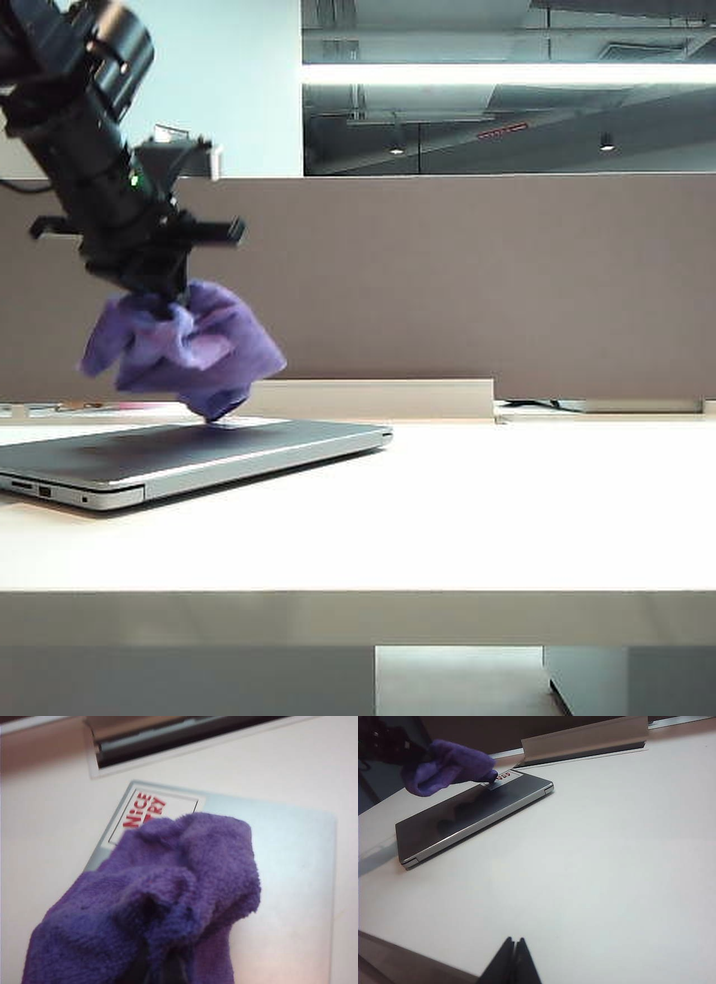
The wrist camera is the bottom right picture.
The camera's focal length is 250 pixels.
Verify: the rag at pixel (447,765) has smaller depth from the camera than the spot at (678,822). nope
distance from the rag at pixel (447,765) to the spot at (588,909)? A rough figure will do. about 39 cm
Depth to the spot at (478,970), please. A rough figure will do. about 24 cm
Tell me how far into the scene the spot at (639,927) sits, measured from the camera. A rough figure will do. about 23 cm
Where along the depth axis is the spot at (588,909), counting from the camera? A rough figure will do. about 26 cm
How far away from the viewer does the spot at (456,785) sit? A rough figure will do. about 78 cm
